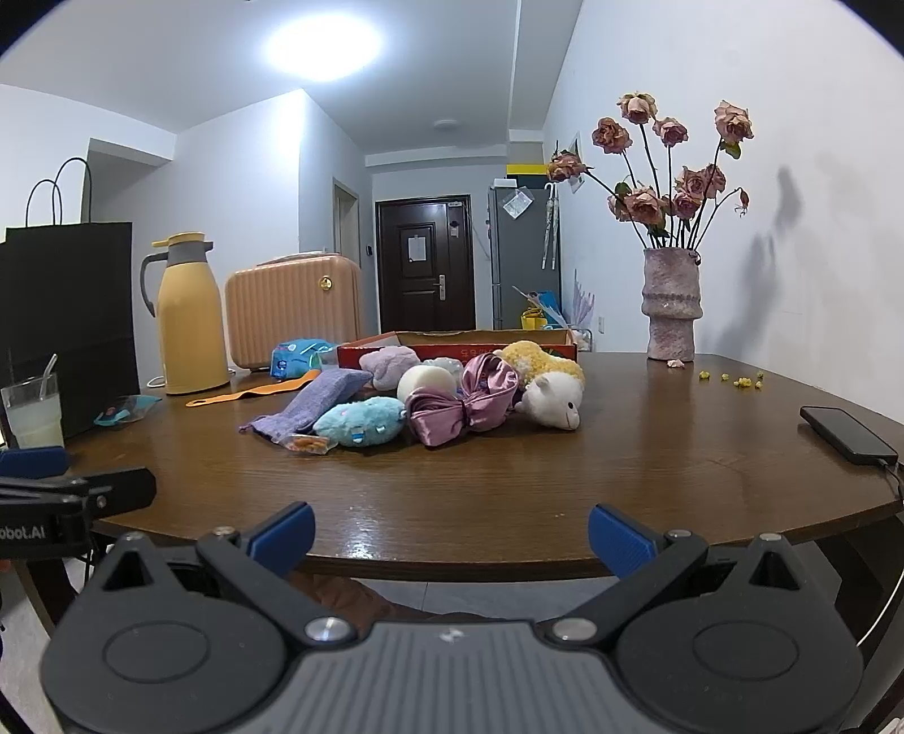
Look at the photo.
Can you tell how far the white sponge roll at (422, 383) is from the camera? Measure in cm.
Depth: 43.1 centimetres.
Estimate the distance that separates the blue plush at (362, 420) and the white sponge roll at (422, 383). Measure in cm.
Around 8.9 centimetres.
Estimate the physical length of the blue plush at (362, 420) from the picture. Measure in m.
Approximately 0.091 metres.
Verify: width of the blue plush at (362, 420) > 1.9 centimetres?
yes
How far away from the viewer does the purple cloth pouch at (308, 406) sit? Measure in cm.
Close to 43.3 centimetres.
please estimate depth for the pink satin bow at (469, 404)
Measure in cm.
Its depth is about 40.3 centimetres.
